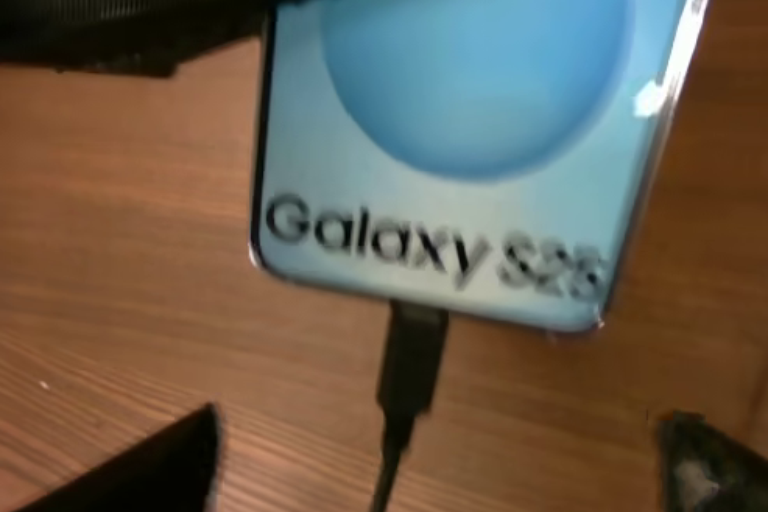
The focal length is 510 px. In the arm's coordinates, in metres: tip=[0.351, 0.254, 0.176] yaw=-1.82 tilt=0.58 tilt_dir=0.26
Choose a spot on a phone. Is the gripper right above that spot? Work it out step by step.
Phone: pixel (471, 89)
Where the gripper would land: (550, 339)
Error right in the image ≈ 0.010 m, after correcting for the viewing angle (in raw pixels, the point is left of the landing spot)
Error up in the image ≈ 0.059 m
Image right, in the arm's axes = (cos(yaw), sin(yaw)) = (cos(-1.82), sin(-1.82)) = (-0.247, -0.969)
Image up, in the arm's axes = (-sin(yaw), cos(yaw)) = (0.969, -0.247)
Move = error right × image right + error up × image up = 0.010 × (-0.247, -0.969) + 0.059 × (0.969, -0.247) = (0.055, -0.024) m
Target = tip + move = (0.351, 0.254) + (0.055, -0.024) = (0.406, 0.230) m
Distance to move = √(0.055² + (-0.024)²) = 0.060 m
Lined up (within 0.02 m)? 0.060 ≥ 0.02, so no
